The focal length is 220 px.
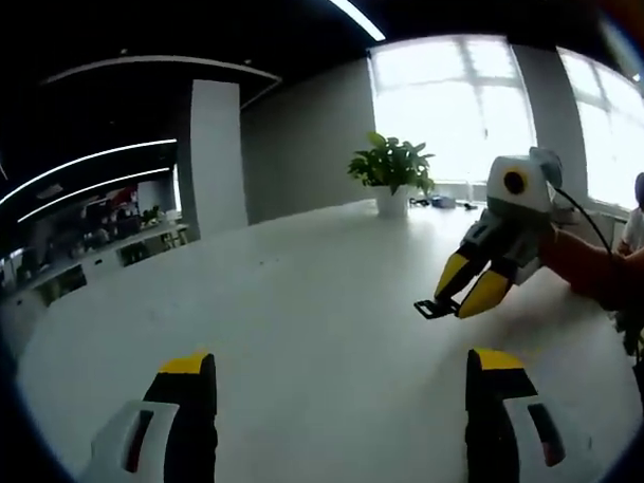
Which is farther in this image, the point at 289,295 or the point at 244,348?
the point at 289,295

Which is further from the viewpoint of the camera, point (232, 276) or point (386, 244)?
point (386, 244)

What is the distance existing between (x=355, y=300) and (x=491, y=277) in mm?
172

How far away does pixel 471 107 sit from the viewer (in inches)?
60.36

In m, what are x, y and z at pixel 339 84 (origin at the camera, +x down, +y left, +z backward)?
(-1.902, -0.183, -2.210)

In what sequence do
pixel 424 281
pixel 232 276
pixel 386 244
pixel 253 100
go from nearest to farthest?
pixel 424 281
pixel 232 276
pixel 386 244
pixel 253 100

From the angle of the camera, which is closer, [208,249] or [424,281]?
[424,281]

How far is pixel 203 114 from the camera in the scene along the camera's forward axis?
2021mm

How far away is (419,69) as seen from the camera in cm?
171.2

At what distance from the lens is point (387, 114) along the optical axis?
83.06 inches

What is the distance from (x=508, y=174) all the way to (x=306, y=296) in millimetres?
285

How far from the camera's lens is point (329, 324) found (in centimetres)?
23.1

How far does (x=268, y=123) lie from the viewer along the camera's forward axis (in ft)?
9.74

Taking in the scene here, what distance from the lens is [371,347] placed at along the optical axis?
0.19 metres

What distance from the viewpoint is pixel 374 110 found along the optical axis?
6.868 ft

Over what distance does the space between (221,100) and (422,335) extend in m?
2.99

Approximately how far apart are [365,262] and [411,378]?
0.27 meters

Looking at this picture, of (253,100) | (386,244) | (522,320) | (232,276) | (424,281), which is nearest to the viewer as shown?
(522,320)

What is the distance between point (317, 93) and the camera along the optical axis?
94.38 inches

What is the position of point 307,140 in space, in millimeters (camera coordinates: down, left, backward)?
(-1292, 201, -2650)

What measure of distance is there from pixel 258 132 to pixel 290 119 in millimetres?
674

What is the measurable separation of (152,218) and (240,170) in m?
2.32

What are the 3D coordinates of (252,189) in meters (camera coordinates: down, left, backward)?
(-0.835, 1.125, -3.426)
